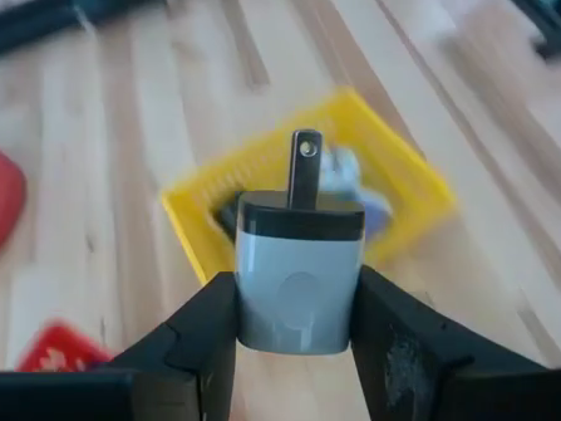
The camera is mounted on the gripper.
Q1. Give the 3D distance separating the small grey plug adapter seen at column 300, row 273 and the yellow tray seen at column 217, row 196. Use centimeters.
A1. Roughly 21.1 cm in a straight line.

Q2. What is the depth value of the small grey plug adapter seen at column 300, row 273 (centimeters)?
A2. Its depth is about 9.5 cm.

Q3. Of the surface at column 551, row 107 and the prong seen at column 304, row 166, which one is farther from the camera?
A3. The more distant is the surface at column 551, row 107.

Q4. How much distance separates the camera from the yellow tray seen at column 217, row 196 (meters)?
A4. 0.298 m, roughly.

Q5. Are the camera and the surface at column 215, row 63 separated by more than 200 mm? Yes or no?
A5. Yes.

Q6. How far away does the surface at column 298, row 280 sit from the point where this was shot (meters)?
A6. The depth is 0.095 m.

